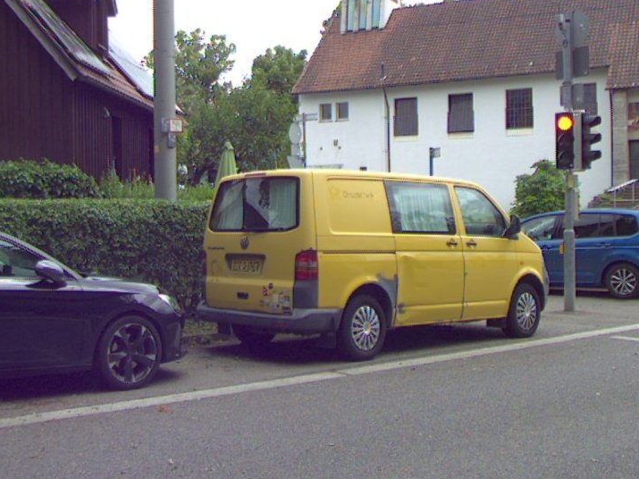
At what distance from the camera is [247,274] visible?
9256mm

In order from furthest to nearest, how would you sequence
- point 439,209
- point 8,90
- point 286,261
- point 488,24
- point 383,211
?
point 488,24 → point 8,90 → point 439,209 → point 383,211 → point 286,261

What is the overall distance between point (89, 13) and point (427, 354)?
40.6 ft

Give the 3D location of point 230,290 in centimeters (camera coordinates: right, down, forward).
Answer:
(-97, 53, 943)

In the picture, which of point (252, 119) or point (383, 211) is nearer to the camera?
point (383, 211)

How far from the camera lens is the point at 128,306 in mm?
7808

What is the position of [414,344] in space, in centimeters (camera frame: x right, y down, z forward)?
(101, 111, 1012)

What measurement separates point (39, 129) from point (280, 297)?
831 cm

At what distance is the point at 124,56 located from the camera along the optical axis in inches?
894

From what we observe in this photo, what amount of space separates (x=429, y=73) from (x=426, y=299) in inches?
1730

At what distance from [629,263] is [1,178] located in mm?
11247

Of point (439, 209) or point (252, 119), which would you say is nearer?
point (439, 209)

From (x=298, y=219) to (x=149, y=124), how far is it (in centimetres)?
462

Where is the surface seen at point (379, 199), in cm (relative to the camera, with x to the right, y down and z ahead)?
(61, -42, 973)

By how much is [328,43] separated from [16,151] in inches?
1783

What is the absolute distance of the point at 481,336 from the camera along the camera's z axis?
10759 millimetres

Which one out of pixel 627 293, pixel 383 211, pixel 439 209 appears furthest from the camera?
pixel 627 293

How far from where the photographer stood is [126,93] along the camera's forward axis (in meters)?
18.0

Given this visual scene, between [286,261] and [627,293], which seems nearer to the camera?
[286,261]

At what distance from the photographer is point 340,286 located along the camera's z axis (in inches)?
361

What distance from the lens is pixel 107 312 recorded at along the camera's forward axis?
7441mm

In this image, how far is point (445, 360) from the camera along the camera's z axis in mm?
9005

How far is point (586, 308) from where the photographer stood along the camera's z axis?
14067 mm
